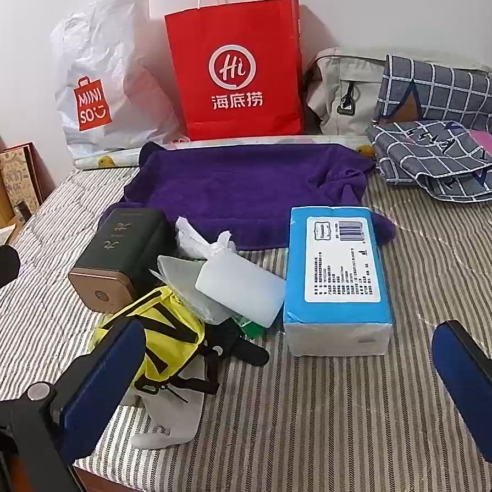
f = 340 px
For someone behind the camera facing the same way, is the blue tissue box seen at (335, 312) on their left-hand side? Answer: No
Moving sideways at a steady speed, the blue tissue box seen at (335, 312) would exit the picture slowest by heading which way, right or left? Answer: Left
